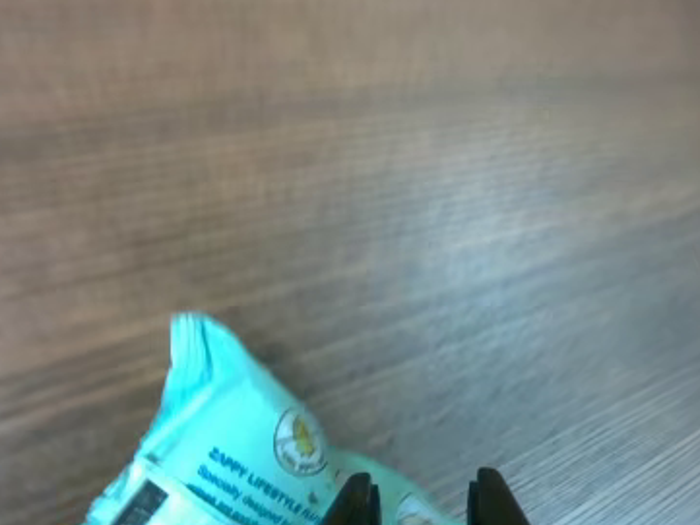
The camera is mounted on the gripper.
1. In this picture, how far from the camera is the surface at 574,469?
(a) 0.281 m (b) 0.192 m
(b)
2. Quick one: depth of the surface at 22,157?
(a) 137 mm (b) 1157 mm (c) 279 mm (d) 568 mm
(a)
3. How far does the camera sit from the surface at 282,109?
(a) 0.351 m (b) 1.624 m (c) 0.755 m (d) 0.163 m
(d)
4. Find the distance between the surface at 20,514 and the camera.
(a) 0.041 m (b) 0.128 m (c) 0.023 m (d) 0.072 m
(b)
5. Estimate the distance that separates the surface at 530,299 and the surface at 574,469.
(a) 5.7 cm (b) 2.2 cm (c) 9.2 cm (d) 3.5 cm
(a)
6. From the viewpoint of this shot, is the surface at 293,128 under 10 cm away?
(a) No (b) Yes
(a)
